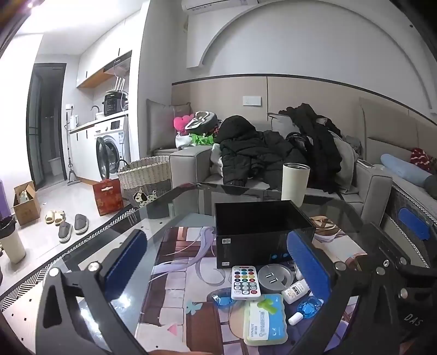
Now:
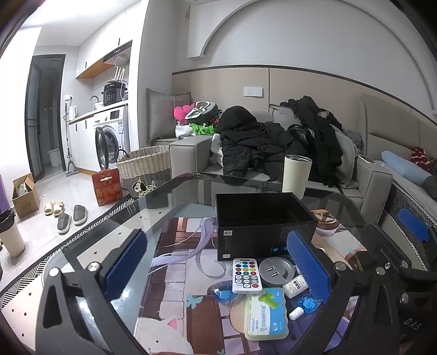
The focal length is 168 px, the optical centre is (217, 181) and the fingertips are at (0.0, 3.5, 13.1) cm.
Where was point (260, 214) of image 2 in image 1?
[259, 223]
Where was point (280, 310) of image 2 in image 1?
[279, 316]
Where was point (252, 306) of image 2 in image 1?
[251, 312]
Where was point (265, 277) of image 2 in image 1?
[264, 283]
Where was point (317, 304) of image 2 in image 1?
[316, 309]
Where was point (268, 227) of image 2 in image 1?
[266, 234]
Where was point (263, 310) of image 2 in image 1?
[262, 316]
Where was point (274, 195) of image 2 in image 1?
[273, 203]
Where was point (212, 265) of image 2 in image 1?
[211, 273]
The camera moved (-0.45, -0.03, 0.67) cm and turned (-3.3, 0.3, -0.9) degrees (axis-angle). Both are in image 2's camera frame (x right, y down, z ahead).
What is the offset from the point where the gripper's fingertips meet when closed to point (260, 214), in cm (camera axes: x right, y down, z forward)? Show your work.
Same point in image 1: (259, 223)
Lens distortion: small
With the camera's turn undone = (259, 223) rotated by (3.3, -0.3, 0.9) degrees = (257, 213)
Shift in x = 257 - 260 = -3 px, too small to triangulate
Depth by eye ≈ 35.9 cm
Right of the camera ≈ 9.5 cm
Down from the camera ≈ 7.3 cm
Offset = (right, down, depth) - fingertips = (9.5, 7.3, 35.9) - (0.0, 3.5, 13.1) = (9.5, 3.8, 22.8) cm
Is that point where the fingertips would close? no
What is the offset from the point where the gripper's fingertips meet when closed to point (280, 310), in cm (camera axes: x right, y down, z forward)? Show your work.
Same point in image 1: (279, 316)
Lens distortion: too large to triangulate
Depth by eye ≈ 15.3 cm
Right of the camera ≈ 7.9 cm
Down from the camera ≈ 16.2 cm
Offset = (right, down, depth) - fingertips = (7.9, 16.2, 15.3) - (0.0, 3.5, 13.1) = (7.9, 12.7, 2.2) cm
Is that point where the fingertips would close? no
